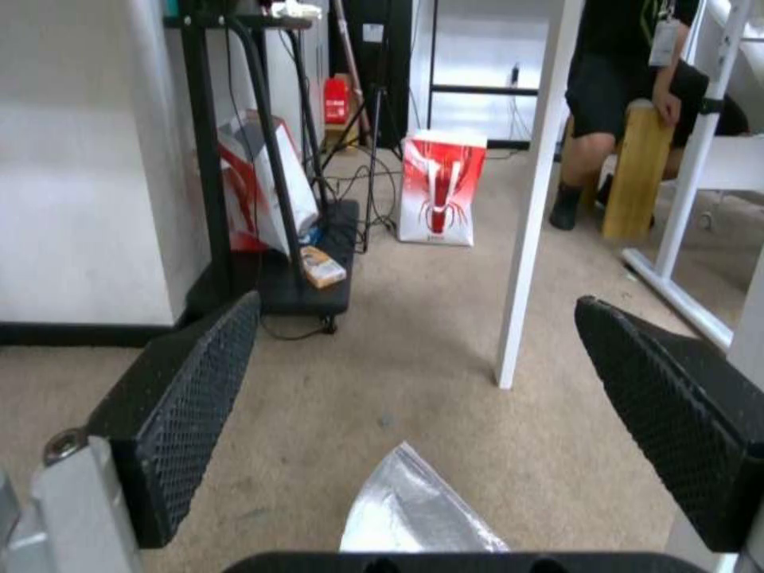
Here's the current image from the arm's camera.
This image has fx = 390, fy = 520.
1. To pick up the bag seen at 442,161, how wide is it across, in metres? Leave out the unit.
0.26
